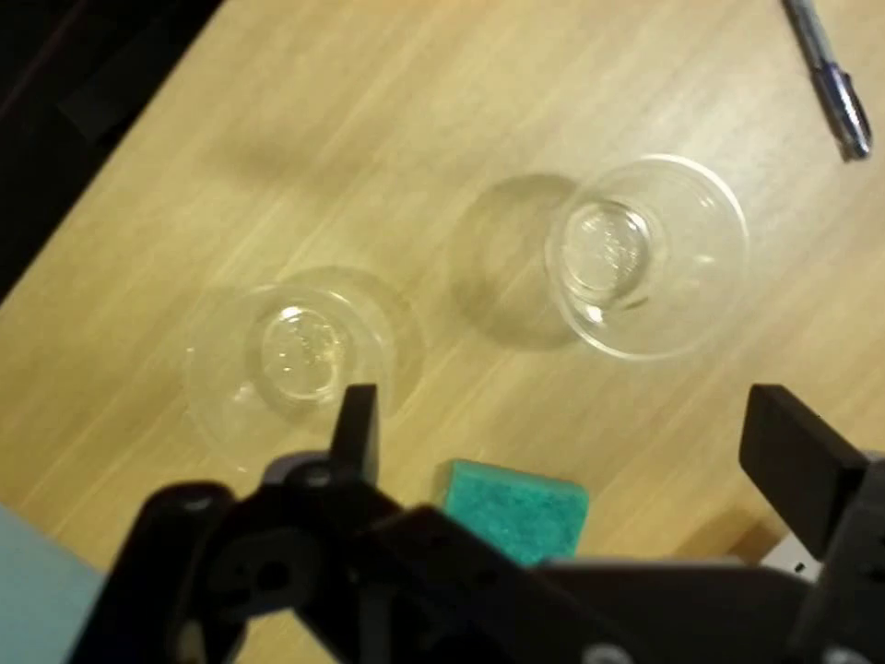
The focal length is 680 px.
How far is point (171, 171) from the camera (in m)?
0.360
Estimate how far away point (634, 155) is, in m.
0.380
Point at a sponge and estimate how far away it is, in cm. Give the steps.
Pixel: (523, 508)
Opposite edges: (444, 501), (581, 530)
Apparent size = √((581 − 444)² + (530 − 501)²) = 140 px
Physical size ≈ 8.2 cm
Depth = focal length × physical size ÷ apparent size = 680 × 8.2 ÷ 140 = 39.8 cm
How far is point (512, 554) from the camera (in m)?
0.396
